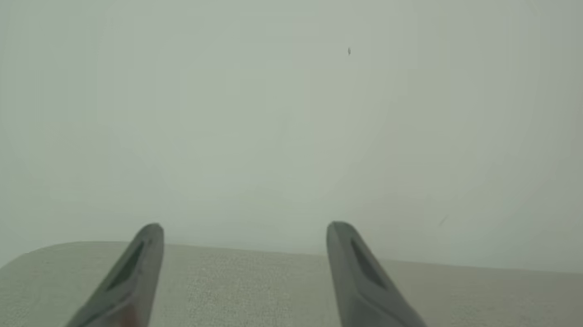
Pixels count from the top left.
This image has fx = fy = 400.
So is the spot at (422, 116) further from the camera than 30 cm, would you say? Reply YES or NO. YES
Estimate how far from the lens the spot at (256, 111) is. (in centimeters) 61.0 cm
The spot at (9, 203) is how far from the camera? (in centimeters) 61.5 cm
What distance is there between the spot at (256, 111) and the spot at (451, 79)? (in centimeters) 28.1 cm
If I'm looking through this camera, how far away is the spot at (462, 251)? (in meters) 0.680 m
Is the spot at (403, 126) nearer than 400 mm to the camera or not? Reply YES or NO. NO
